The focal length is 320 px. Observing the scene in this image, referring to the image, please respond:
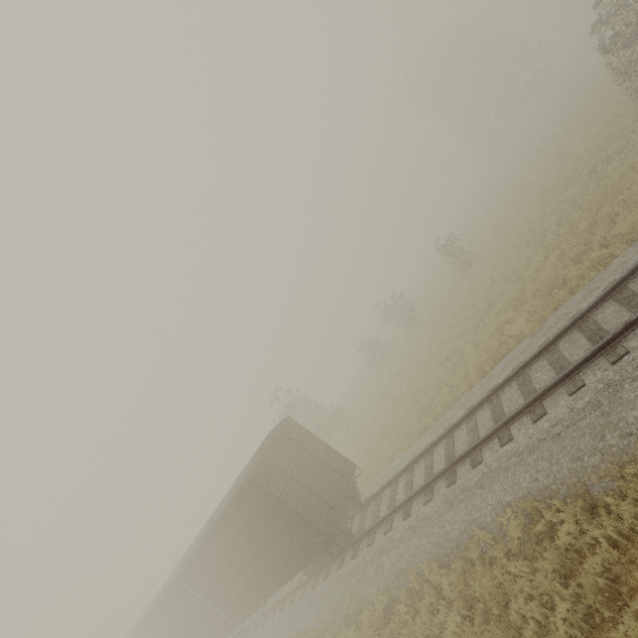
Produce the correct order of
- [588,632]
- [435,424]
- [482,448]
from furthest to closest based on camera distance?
[435,424] > [482,448] > [588,632]

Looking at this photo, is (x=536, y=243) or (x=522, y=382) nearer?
(x=522, y=382)

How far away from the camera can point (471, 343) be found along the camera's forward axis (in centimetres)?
1554

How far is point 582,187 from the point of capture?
46.7 ft

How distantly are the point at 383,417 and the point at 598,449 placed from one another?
14666 millimetres

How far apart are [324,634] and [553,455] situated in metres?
10.0

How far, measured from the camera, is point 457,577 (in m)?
6.93

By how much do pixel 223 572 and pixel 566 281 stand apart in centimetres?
1780

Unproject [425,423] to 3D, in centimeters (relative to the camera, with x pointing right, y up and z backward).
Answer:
(467, -458, -1401)

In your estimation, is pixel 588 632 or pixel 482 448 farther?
pixel 482 448

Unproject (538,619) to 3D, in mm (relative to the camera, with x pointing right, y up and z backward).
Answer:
(3698, -5053, -5393)

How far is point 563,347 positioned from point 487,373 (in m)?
4.04

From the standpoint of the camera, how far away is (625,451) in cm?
570

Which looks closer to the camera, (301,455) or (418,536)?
(418,536)

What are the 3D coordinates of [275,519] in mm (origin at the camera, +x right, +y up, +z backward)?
(-1521, -7119, -11405)

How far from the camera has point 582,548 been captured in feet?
18.7

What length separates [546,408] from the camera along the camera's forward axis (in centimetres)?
761

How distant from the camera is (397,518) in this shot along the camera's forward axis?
1054 cm

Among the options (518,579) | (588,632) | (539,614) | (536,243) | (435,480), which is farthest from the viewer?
(536,243)

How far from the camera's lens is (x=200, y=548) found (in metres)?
13.6

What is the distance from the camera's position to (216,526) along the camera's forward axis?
1265 centimetres
